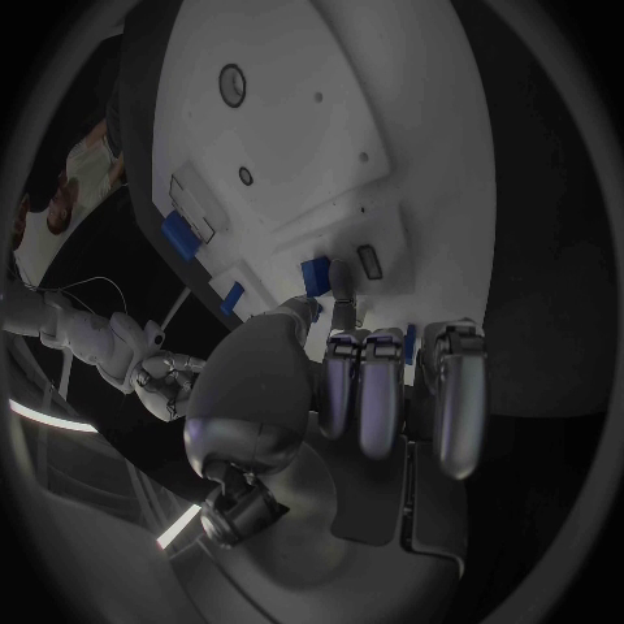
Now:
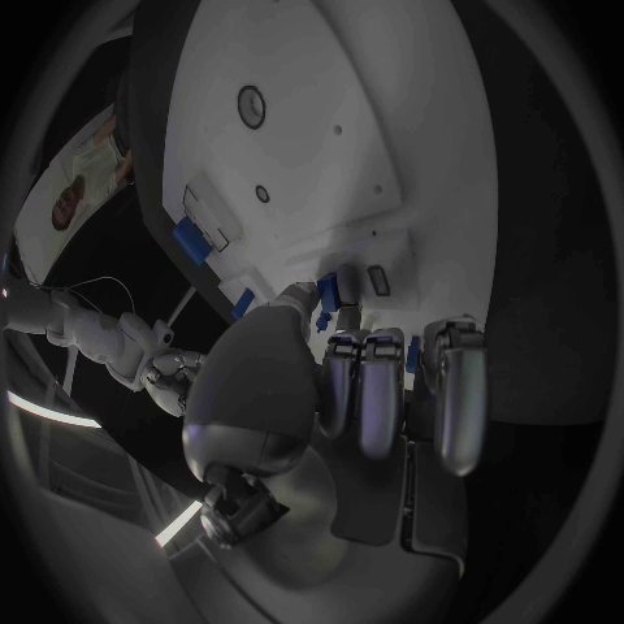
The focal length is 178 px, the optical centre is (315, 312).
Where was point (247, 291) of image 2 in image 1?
[236, 285]
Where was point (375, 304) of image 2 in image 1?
[367, 291]
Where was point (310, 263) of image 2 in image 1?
[297, 248]
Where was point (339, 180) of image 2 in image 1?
[323, 151]
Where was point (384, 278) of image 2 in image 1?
[375, 260]
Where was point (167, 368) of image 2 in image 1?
[156, 371]
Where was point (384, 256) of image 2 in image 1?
[374, 236]
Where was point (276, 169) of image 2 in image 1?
[258, 148]
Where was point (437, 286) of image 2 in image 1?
[433, 267]
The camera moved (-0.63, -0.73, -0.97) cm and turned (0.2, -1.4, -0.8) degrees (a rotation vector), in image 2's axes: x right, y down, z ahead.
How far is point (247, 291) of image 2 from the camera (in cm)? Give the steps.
Match in image 1: (236, 285)
Lens distortion: small
With the camera's turn undone = (236, 285) rotated by (-0.2, 1.4, 0.8) degrees = (242, 285)
Parallax in y = 285 - 291 = -6 px, too small to triangulate
Estimated depth ≈ 24.1 cm
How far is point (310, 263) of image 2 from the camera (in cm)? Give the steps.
Match in image 1: (297, 248)
Lens distortion: too large to triangulate
Estimated depth ≈ 14.8 cm
